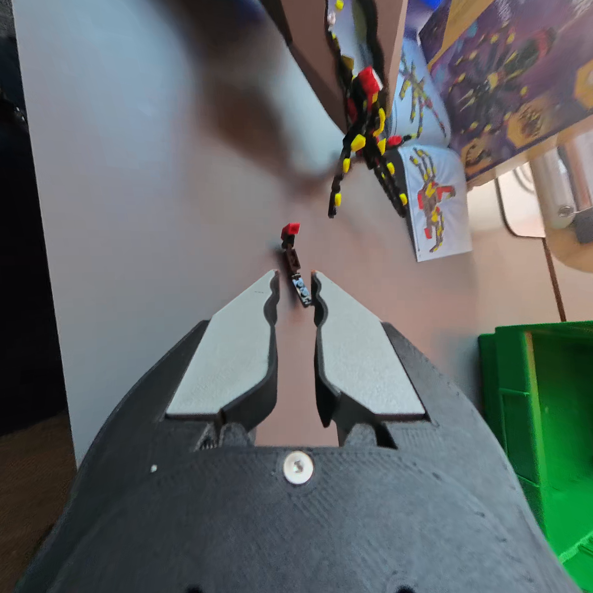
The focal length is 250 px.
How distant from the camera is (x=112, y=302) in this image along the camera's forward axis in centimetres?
14.4

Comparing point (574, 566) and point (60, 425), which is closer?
point (574, 566)

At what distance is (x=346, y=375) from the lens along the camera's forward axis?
74 millimetres

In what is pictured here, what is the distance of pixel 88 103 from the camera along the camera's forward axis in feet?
0.497

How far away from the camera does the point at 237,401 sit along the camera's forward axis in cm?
6.6

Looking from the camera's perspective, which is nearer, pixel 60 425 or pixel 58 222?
pixel 58 222

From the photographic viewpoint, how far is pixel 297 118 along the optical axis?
21.7 centimetres

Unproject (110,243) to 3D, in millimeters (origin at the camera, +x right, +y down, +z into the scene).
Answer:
(-110, -31, 147)

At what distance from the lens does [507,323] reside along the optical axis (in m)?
0.318

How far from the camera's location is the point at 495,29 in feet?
0.795

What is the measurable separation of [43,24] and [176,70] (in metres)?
0.071

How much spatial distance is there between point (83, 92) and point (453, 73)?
0.357 metres

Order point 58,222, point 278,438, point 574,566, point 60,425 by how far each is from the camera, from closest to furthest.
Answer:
point 58,222, point 278,438, point 574,566, point 60,425

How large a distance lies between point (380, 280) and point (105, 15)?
0.898ft

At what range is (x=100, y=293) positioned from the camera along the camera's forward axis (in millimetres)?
142

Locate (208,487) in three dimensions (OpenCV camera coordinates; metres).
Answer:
(-0.016, 0.036, 0.047)

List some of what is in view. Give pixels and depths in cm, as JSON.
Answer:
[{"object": "spider", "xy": [362, 128], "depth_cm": 16.5}]

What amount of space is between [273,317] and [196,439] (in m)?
0.058
